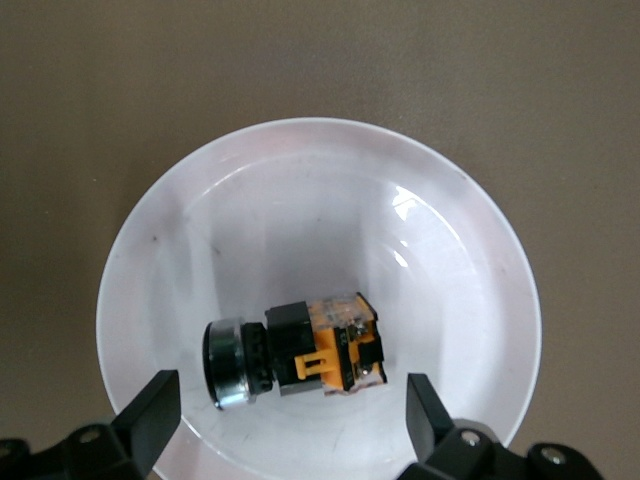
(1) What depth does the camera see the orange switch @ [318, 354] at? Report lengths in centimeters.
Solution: 14.6 cm
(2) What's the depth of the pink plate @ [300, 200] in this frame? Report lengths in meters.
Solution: 0.168 m
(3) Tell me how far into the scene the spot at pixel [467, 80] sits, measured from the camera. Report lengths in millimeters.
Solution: 161 mm
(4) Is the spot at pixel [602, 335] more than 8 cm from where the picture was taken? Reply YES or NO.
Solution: YES
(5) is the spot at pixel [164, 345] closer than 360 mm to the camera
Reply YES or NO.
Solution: YES
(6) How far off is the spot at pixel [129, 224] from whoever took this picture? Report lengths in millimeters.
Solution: 155 mm
